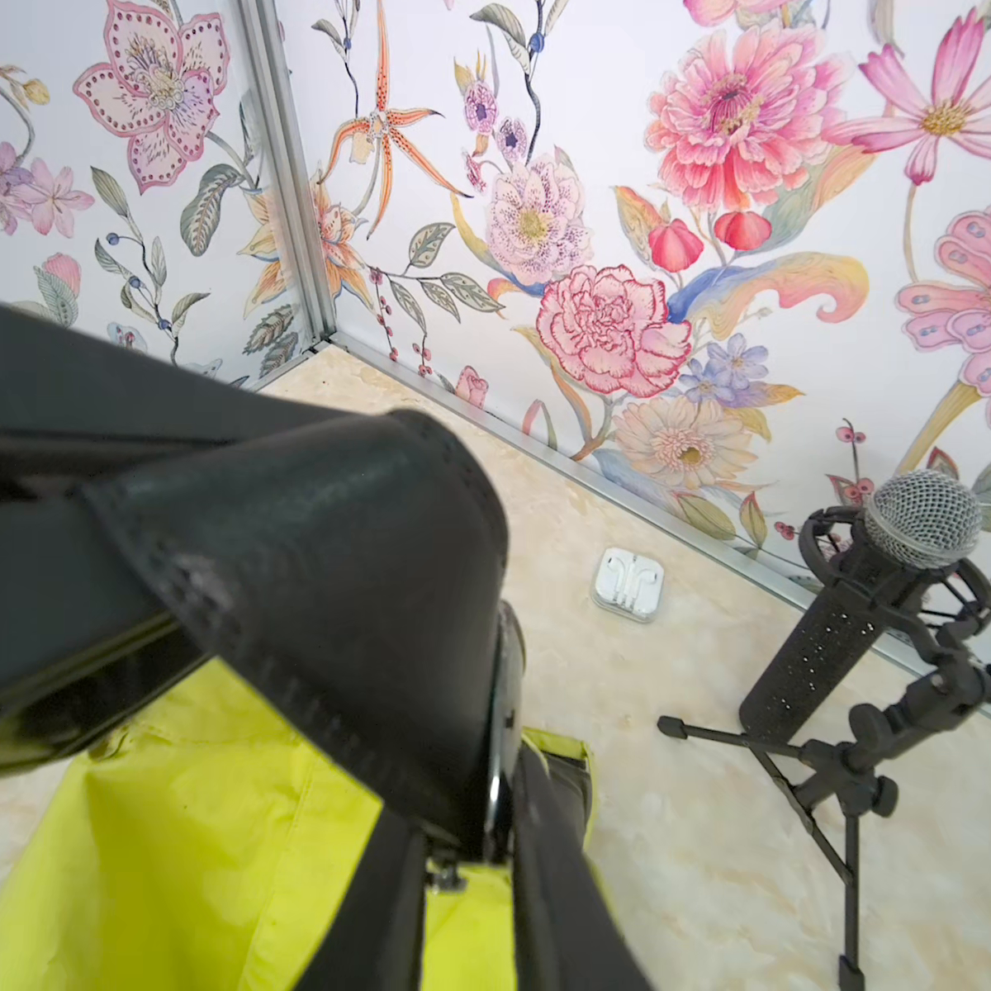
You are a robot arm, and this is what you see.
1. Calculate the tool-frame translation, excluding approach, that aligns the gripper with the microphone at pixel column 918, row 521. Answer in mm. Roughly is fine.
The gripper should go 239 mm right and 65 mm down.
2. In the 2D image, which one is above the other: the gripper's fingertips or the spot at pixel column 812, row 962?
The gripper's fingertips appear above the spot at pixel column 812, row 962 in the 2D image.
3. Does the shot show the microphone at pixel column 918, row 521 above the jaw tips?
Yes.
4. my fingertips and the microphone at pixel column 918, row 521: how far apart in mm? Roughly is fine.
314 mm from the fingertips.
